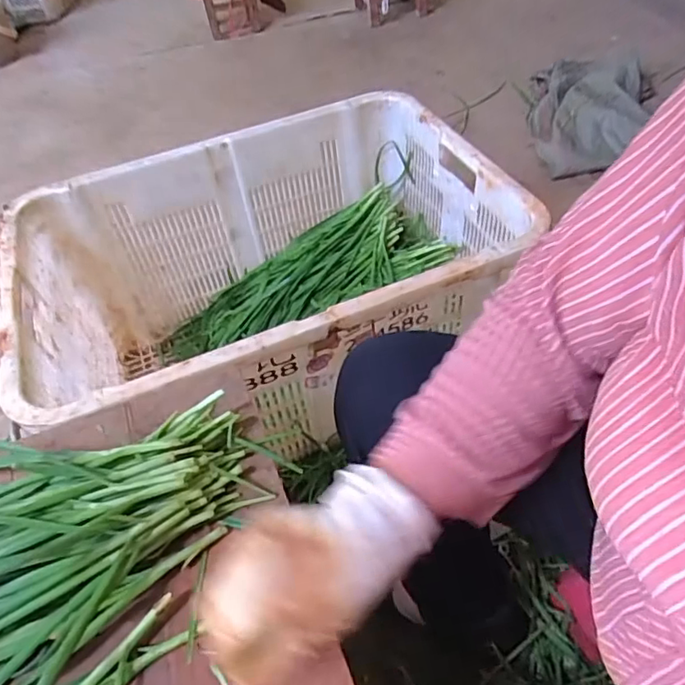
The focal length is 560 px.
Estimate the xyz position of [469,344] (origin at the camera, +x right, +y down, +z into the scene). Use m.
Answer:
(0.084, 0.001, 0.374)

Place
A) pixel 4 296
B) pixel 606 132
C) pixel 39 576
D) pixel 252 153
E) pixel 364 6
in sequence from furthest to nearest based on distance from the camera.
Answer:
1. pixel 364 6
2. pixel 606 132
3. pixel 252 153
4. pixel 4 296
5. pixel 39 576

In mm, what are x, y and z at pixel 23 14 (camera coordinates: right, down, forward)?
(-1255, -1290, 2180)

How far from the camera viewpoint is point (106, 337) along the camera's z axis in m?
1.052

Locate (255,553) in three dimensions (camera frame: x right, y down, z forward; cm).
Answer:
(-4.9, 11.9, 32.0)

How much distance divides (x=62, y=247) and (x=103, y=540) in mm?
624

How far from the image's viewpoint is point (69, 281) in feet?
3.126

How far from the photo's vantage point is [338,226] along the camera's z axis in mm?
1018

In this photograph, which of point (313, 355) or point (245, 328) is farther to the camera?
point (245, 328)

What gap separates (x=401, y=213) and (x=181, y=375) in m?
0.611

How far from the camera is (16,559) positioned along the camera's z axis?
16.38 inches

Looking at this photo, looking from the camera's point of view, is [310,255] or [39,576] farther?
[310,255]

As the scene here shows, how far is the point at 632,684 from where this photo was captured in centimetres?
35.9

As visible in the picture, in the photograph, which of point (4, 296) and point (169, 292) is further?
point (169, 292)

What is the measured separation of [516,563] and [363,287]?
0.481 m

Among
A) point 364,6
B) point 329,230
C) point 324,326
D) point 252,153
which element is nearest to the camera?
point 324,326

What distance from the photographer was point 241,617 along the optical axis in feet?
1.000

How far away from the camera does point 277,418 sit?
746mm

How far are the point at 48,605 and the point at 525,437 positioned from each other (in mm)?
357

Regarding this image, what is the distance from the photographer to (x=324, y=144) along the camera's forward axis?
96.8 cm

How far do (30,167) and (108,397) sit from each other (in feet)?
4.583

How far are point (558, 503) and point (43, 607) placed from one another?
0.397 metres

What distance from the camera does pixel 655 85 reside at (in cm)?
152.9
